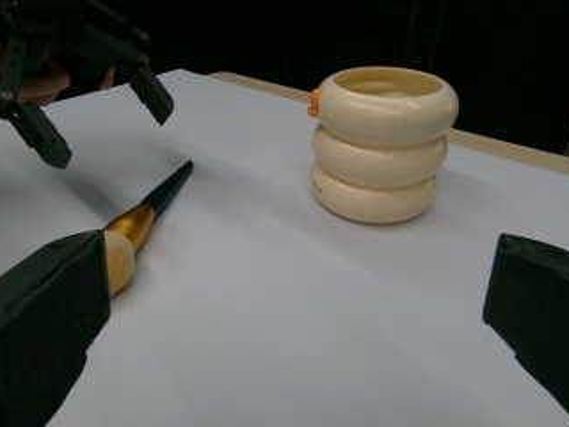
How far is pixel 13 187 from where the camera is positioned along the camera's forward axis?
35.4 centimetres

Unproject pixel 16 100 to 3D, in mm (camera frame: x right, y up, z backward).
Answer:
(-163, 69, -223)

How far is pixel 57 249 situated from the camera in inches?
2.82

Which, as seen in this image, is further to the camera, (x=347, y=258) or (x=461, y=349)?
(x=347, y=258)

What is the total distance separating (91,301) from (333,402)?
150mm

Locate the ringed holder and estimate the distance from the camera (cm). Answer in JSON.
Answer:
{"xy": [377, 148], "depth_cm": 27.1}

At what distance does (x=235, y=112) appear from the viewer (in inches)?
20.00

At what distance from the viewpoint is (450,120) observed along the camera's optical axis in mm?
272

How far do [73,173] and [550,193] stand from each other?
0.443 metres

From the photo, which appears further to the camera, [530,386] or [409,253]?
[409,253]

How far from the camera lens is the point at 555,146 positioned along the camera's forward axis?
1.365 metres

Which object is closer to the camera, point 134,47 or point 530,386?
point 530,386

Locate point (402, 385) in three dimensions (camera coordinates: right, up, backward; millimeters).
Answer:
(59, -86, -198)

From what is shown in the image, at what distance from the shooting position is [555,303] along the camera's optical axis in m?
0.074

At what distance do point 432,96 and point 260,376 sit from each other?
0.206 meters

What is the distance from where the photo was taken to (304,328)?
0.739 ft

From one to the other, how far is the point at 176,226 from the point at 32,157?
232mm

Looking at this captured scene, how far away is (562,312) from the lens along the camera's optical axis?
0.073 meters
